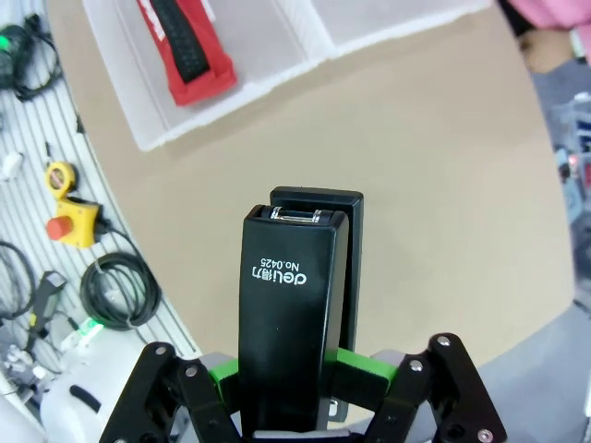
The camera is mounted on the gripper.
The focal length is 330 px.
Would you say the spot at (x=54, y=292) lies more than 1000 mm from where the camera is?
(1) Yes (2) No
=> 2
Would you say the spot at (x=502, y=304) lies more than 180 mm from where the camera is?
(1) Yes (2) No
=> 1
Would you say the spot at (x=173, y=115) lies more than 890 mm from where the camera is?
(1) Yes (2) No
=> 2
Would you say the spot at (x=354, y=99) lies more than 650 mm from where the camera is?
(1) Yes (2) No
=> 2
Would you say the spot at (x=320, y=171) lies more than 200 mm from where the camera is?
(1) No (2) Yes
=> 2
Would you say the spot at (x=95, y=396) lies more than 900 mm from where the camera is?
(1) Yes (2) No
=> 2
